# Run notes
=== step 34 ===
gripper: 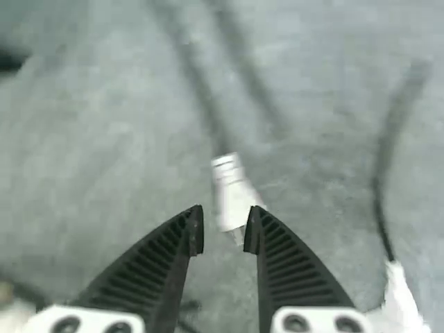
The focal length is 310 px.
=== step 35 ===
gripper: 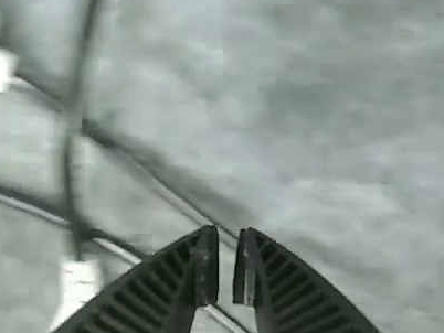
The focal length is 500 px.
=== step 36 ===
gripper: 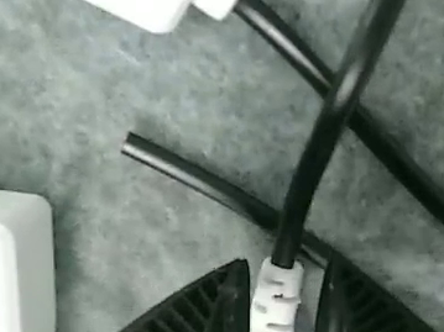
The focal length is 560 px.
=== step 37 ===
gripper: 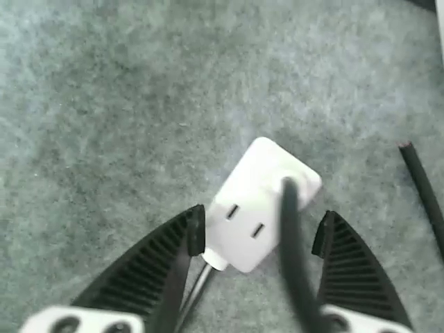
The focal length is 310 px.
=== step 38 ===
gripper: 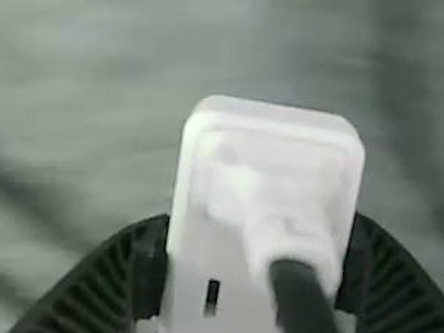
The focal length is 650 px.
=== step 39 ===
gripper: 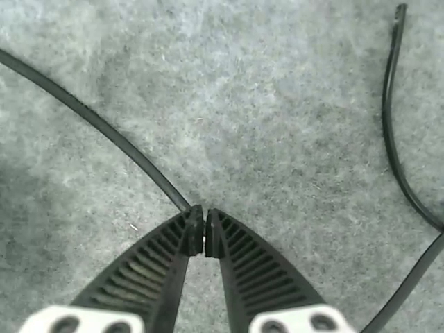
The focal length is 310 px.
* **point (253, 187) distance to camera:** 152 millimetres
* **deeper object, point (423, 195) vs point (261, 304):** point (423, 195)
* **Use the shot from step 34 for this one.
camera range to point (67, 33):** 148 millimetres
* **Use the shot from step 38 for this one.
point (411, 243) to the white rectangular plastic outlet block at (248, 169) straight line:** 91 millimetres
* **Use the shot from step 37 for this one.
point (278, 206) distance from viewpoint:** 120 millimetres
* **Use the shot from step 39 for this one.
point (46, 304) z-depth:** 153 millimetres
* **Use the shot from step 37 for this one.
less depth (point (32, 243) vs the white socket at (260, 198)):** the white socket at (260, 198)
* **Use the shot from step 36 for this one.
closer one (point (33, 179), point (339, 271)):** point (339, 271)
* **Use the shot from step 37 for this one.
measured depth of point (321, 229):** 119 millimetres
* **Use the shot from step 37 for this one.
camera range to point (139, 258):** 95 millimetres
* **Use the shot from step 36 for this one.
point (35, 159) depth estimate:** 136 millimetres
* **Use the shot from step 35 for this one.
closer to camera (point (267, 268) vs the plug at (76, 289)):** point (267, 268)
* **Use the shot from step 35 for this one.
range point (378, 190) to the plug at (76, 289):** 104 millimetres
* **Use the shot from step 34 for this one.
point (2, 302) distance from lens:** 163 millimetres
